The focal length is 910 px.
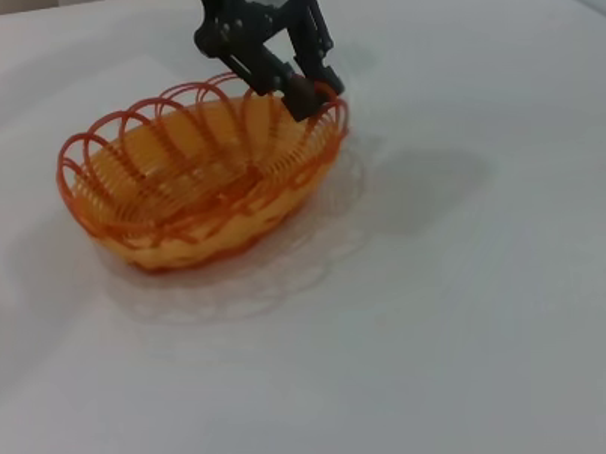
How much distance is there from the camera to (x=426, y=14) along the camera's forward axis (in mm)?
742

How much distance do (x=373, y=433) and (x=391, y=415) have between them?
0.041 ft

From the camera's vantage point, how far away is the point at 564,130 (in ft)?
1.850

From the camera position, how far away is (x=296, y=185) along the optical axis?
0.471 metres

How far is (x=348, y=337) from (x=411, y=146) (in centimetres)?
18.2

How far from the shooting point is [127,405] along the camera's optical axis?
0.376 metres

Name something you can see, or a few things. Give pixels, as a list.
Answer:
- basket [155, 215]

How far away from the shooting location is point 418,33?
704 mm

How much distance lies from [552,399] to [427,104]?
27.3 centimetres

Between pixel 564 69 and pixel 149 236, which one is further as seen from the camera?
pixel 564 69

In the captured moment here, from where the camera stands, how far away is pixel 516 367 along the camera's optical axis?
0.389 meters

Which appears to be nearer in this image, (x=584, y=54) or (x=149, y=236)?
(x=149, y=236)

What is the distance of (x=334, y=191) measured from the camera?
513mm

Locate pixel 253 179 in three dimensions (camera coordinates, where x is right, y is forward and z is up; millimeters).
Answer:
(-29, 524, 27)

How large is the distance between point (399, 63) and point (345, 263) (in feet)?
0.817

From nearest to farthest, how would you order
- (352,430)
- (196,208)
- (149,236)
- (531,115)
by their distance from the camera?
(352,430)
(149,236)
(196,208)
(531,115)

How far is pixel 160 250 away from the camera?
0.439 meters

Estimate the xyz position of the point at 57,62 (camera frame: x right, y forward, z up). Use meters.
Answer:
(-0.189, 0.690, 0.127)
